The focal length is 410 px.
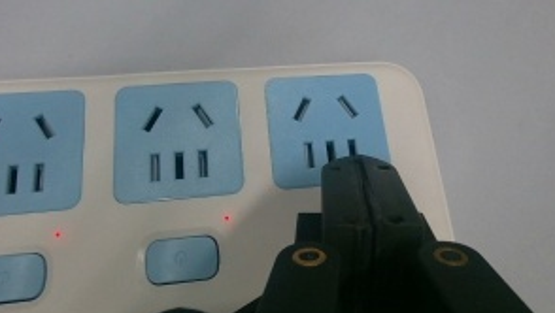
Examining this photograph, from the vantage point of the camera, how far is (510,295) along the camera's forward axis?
58 millimetres

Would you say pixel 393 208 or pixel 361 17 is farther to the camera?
pixel 361 17

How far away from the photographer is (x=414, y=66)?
16.3cm

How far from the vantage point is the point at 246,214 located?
11.2 centimetres

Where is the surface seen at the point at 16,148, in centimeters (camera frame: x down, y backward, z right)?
(-0.2, -11.5, -6.9)

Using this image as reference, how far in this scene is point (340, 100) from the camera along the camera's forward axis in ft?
0.41

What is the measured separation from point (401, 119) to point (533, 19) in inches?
4.05

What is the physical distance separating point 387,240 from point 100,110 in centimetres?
8.7

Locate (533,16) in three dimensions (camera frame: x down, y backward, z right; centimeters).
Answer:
(-6.3, -17.3, 11.4)

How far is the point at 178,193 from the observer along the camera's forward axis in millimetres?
113

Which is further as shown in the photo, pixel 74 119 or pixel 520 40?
pixel 520 40

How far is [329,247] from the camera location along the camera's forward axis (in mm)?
72

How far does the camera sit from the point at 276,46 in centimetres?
16.4

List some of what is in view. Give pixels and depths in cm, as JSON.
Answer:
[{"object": "power strip", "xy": [201, 212], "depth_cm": 11.2}]

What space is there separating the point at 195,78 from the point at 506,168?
0.12m

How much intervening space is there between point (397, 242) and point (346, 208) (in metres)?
0.01

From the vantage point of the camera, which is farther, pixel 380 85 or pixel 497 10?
pixel 497 10

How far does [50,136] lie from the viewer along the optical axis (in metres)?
0.12
